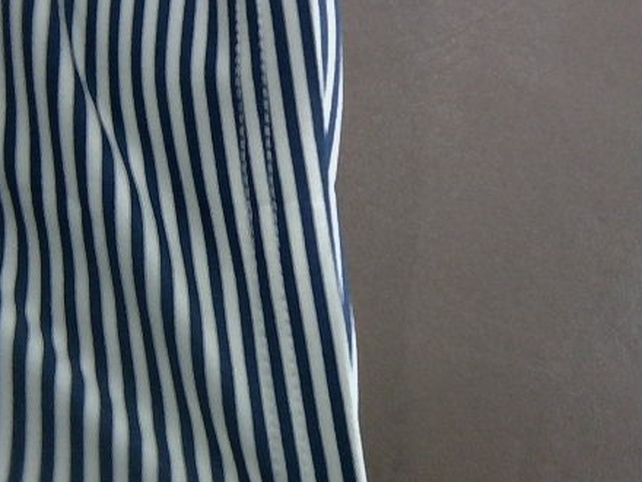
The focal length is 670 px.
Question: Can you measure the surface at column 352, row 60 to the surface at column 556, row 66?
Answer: 6.5 cm.

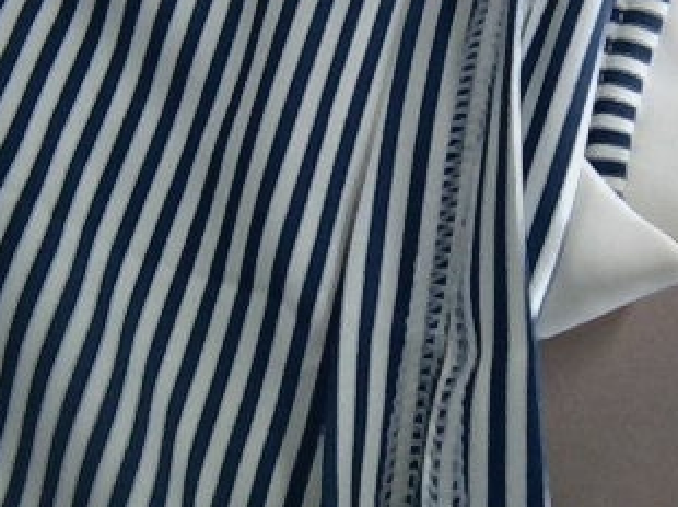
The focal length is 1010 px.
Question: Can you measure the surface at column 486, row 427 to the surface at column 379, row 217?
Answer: 4.4 cm.

